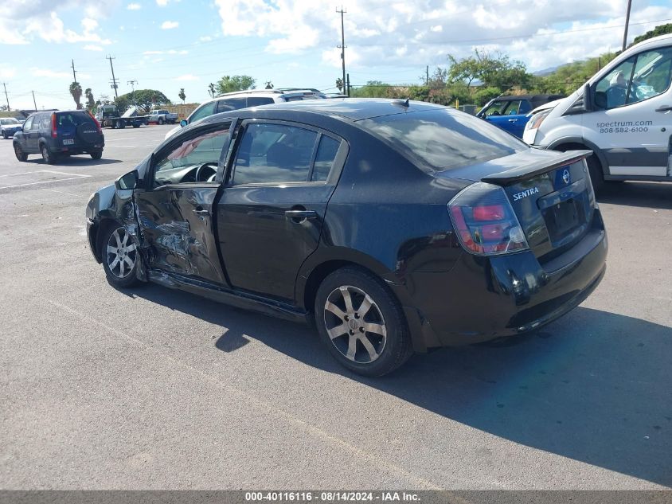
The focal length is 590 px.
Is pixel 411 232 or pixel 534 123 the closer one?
pixel 411 232

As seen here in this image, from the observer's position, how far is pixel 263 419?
11.2 feet

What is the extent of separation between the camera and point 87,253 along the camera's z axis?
733 cm

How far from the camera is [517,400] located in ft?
11.4

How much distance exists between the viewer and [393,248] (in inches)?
134

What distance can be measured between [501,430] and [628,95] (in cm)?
663

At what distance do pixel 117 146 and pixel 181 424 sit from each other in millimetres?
25115

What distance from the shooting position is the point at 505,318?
3.24 meters

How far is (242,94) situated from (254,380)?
456 inches

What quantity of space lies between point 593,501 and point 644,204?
23.0 ft

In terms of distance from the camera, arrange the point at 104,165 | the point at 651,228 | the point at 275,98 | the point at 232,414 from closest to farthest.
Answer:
the point at 232,414
the point at 651,228
the point at 275,98
the point at 104,165

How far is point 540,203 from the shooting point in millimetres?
3484

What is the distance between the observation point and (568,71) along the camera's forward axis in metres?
50.1

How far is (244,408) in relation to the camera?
3.55 m

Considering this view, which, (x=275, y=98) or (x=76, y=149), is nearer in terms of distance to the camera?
(x=275, y=98)

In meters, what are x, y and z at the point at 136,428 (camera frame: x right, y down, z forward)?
(-1.14, 1.01, 3.38)

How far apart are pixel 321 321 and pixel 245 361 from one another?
65 cm

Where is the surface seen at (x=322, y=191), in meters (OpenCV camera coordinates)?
(-0.09, -0.39, 3.79)

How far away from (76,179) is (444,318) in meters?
13.3

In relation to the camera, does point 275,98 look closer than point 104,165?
Yes

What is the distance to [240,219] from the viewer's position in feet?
13.8

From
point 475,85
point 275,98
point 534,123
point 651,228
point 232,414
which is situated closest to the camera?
point 232,414

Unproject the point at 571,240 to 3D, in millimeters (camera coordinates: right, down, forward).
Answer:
(1488, -71, 3741)
